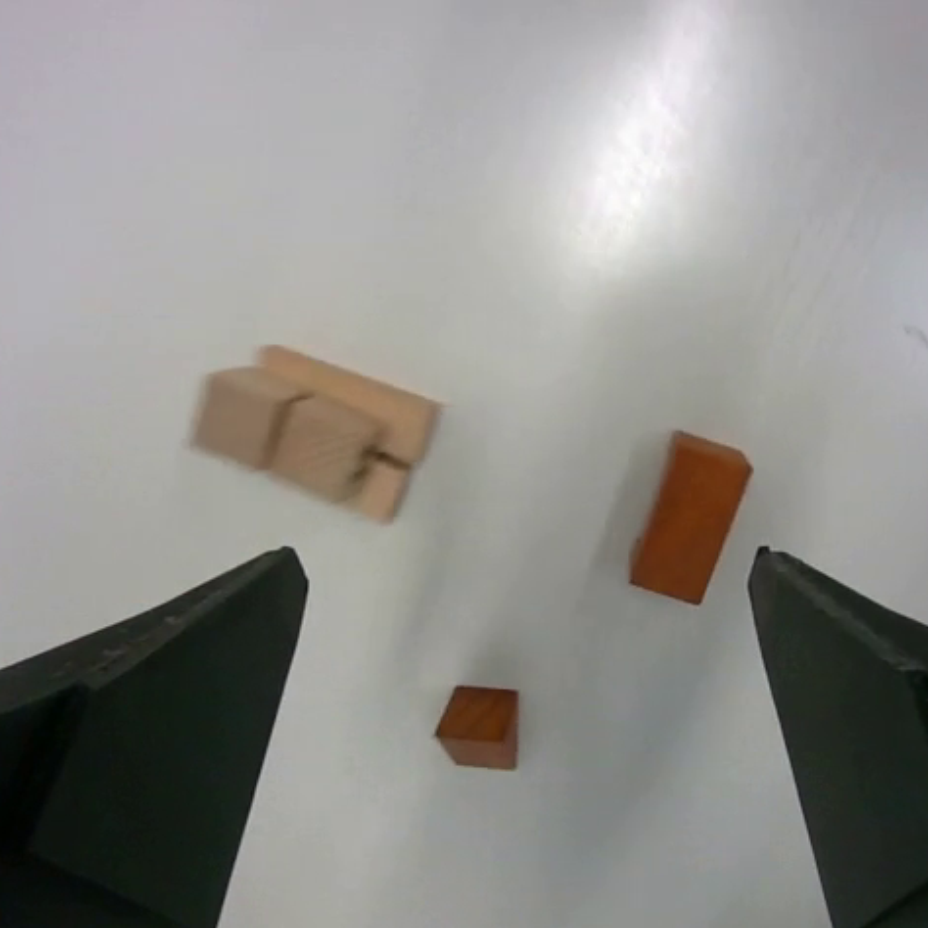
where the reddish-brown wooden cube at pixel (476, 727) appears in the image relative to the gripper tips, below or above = Below
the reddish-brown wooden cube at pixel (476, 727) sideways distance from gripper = Left: 0.03m
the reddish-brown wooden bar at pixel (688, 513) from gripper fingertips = 0.16m
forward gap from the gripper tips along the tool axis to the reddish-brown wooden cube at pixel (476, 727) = 0.05m
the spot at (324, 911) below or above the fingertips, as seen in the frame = Below
